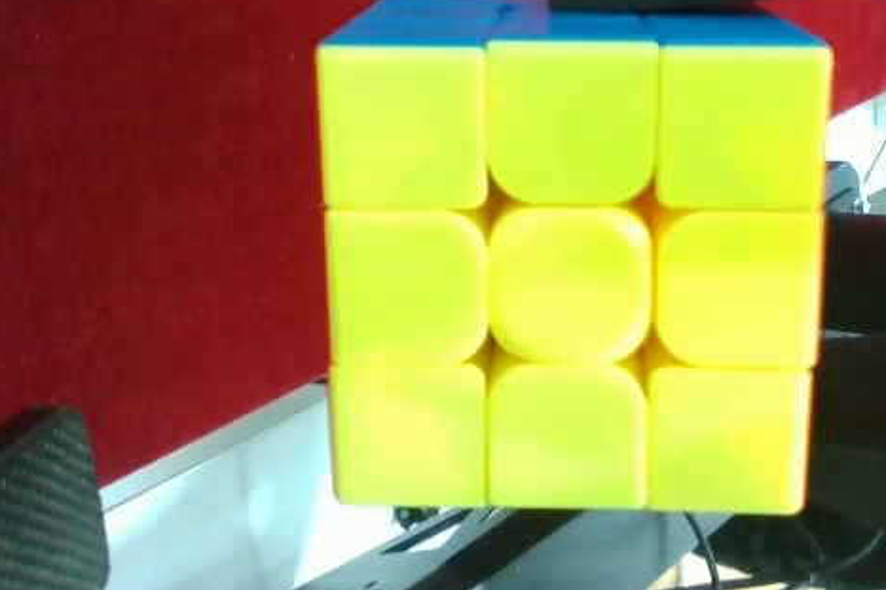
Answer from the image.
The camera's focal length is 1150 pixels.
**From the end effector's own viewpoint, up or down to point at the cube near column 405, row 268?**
Up.

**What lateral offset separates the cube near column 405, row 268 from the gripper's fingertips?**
Left by 17 millimeters.

